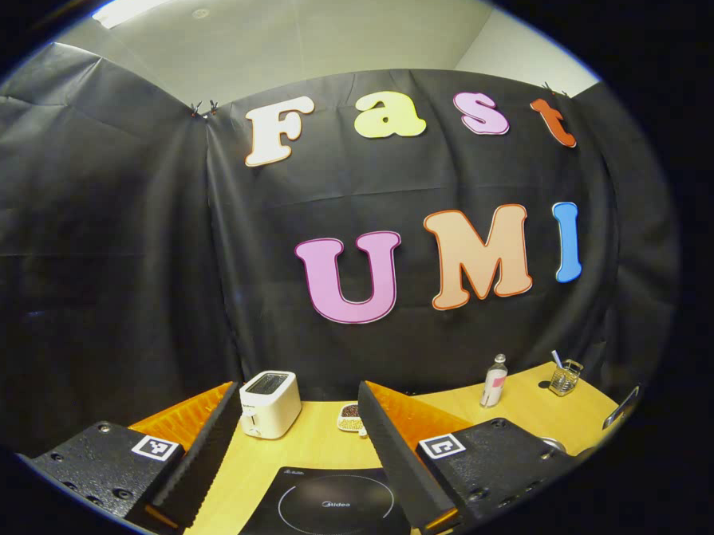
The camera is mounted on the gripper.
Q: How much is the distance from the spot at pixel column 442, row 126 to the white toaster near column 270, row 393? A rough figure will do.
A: About 99 cm
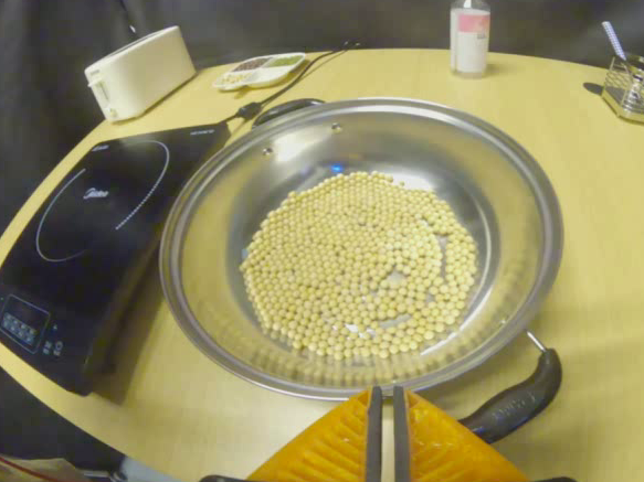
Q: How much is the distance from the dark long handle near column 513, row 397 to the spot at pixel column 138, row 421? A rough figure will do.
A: About 28 cm
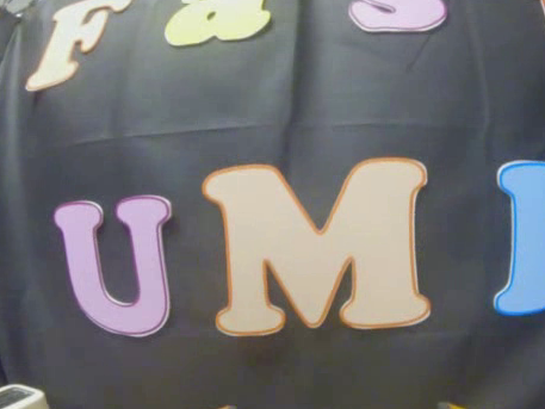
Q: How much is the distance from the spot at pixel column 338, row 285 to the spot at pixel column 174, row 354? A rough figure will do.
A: About 35 cm
